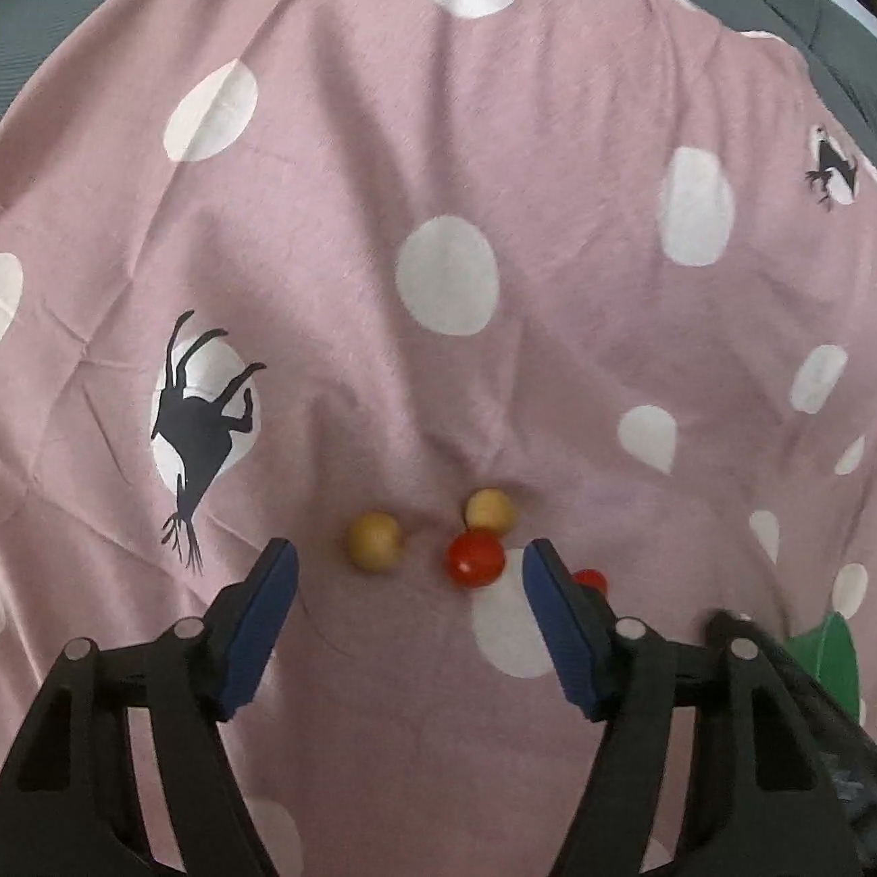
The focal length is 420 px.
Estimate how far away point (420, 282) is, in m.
0.209
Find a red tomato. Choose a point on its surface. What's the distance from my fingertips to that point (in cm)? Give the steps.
Where the fingertips would meet: at (416, 548), depth ≈ 13.1 cm
Red tomato: at (473, 558), depth ≈ 18.2 cm
Forward = object depth - fingertip depth = 18.2 - 13.1 = 5.1 cm
Right of the fingertips ≈ 2.6 cm
Down from the fingertips ≈ 1.9 cm
Straight-line distance = √(forward² + right² + down²) = √(5.1² + 2.6² + 1.9²) = 6.0 cm
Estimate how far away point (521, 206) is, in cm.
20.4
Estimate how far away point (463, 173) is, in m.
0.195
